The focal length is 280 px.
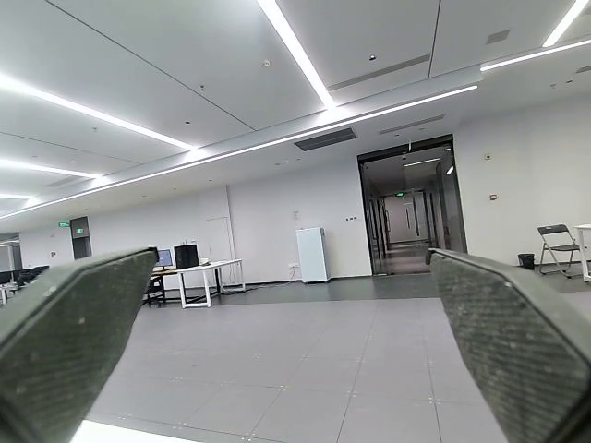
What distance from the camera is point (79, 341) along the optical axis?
0.199 feet

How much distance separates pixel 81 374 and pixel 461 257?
9.6 centimetres

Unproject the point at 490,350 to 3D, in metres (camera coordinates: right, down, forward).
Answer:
(0.045, 0.026, 0.065)

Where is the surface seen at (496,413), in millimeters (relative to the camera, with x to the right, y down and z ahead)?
(46, 40, 63)

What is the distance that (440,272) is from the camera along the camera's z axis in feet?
0.285

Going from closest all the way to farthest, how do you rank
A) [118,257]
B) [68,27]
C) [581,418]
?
[581,418] → [118,257] → [68,27]

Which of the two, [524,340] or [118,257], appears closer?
[524,340]

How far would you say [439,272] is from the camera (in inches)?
3.48

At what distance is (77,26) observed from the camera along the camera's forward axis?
6.145 ft

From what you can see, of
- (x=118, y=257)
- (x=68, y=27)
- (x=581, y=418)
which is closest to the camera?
(x=581, y=418)

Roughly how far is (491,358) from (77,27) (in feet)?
9.141

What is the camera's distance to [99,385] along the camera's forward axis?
67 mm

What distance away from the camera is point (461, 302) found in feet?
0.250

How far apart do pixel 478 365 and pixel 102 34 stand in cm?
281.6

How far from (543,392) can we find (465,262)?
3.2cm

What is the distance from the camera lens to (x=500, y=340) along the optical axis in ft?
0.203

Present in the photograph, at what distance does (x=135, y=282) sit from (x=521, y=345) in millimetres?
97

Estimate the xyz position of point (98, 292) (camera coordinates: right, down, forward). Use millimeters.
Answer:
(-46, 13, 67)

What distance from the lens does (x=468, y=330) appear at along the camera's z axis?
0.073m

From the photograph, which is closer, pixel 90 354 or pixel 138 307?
pixel 90 354

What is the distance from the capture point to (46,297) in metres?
0.054

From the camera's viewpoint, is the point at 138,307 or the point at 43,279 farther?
the point at 138,307
